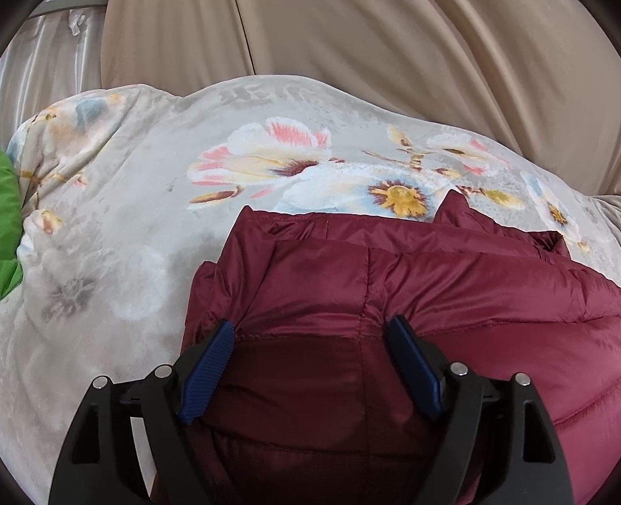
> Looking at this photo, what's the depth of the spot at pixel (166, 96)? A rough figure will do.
42 cm
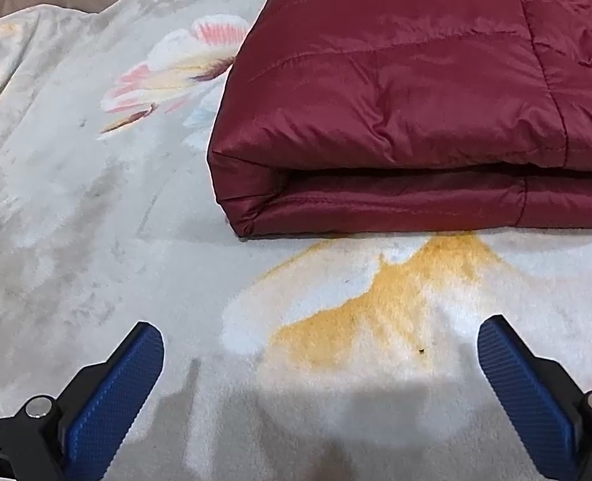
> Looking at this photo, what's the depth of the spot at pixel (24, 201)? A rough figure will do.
28 cm
